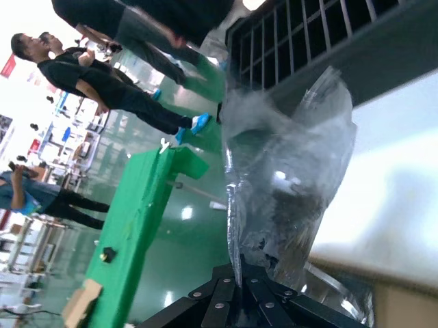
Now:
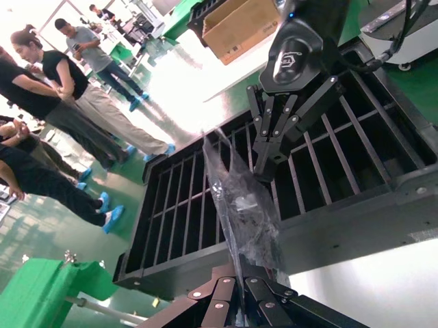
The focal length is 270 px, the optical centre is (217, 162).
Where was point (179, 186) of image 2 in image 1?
[263, 41]
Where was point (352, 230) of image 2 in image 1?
out of view
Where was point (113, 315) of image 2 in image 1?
[205, 197]
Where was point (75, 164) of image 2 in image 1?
[145, 89]
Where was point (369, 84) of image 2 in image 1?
out of view
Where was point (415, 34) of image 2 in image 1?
out of view
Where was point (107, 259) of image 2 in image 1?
hidden
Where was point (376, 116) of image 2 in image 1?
out of view
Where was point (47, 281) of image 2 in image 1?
[152, 164]
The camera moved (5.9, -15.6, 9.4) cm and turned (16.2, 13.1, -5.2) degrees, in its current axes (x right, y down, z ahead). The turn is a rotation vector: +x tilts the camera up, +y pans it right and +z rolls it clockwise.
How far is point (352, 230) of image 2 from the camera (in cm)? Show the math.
Match in image 1: out of view, so can't triangulate
Depth by eye ≈ 36.4 cm
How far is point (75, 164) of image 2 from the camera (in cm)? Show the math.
Match in image 1: (145, 89)
Lens distortion: small
Without the rotation = (145, 89) rotated by (-16.2, -13.1, 5.2) degrees = (82, 155)
Shift in y = 155 − 164 = -9 px, too small to triangulate
Depth by eye ≈ 442.5 cm
